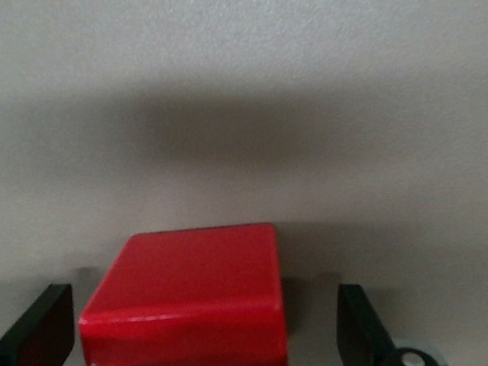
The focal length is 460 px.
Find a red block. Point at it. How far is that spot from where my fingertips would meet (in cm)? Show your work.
Where the fingertips would meet: pixel (205, 295), depth ≈ 16.4 cm
Red block: pixel (181, 323), depth ≈ 10.8 cm
Forward = object depth - fingertip depth = 10.8 - 16.4 = -5.6 cm
Right of the fingertips ≈ -0.2 cm
Down from the fingertips ≈ -1.5 cm
Distance = √(forward² + right² + down²) = √((-5.6)² + (-0.2)² + (-1.5)²) = 5.8 cm
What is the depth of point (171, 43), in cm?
14.3
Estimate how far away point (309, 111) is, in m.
0.146
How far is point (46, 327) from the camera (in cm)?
13.1
